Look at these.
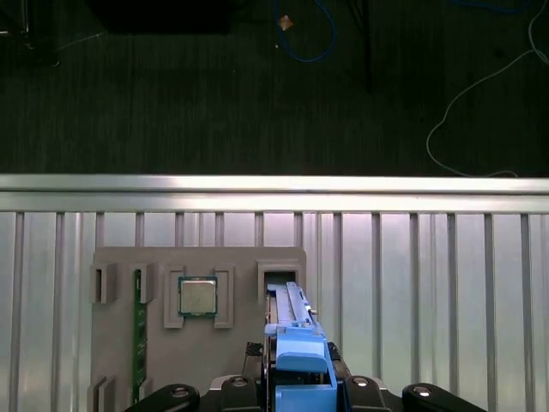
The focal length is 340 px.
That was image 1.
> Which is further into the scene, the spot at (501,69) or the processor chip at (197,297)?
the spot at (501,69)
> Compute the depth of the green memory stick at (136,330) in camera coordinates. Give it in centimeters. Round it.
~30cm
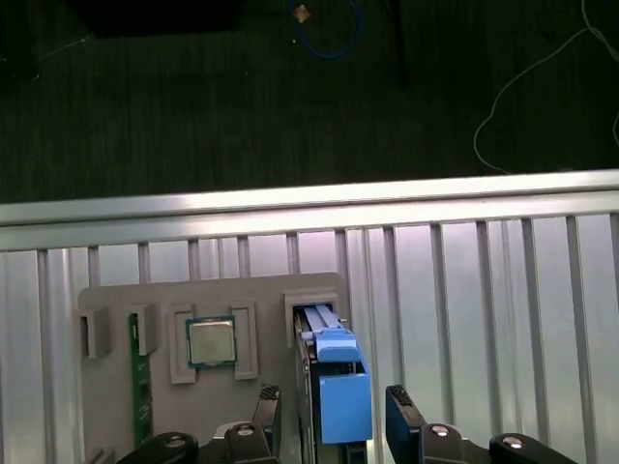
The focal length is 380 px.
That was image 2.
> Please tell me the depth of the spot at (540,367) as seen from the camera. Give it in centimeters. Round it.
~32cm
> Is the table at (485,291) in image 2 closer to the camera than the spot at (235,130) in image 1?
yes
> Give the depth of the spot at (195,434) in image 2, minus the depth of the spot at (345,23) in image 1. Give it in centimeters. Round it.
-90cm
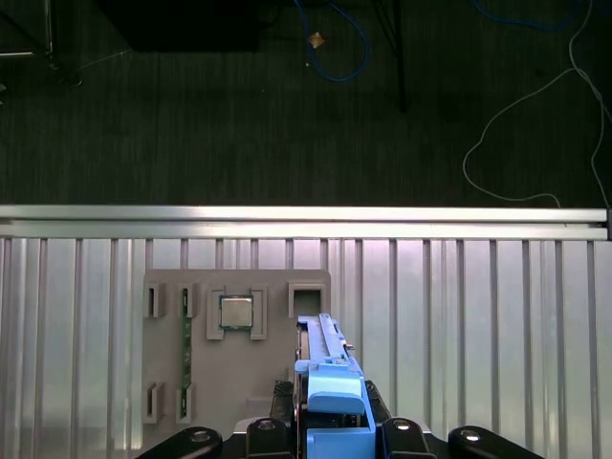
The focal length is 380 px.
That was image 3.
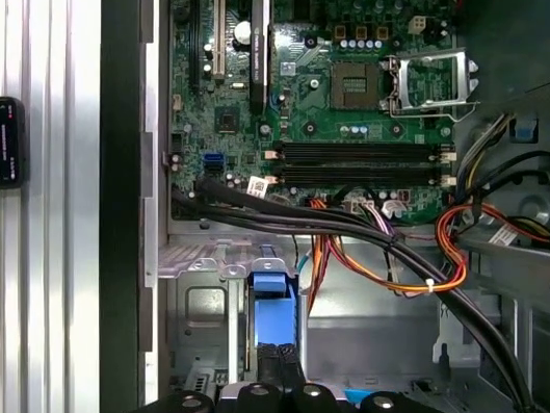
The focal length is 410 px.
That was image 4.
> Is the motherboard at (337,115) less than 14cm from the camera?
no
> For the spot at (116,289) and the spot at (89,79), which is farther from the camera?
the spot at (89,79)
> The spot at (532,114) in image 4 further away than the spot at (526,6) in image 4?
yes
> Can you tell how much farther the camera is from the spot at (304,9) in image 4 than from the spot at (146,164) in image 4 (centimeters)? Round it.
~16cm
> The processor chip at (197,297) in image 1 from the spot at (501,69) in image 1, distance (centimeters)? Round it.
~140cm
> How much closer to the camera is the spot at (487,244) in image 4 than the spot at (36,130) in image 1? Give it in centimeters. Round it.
83cm
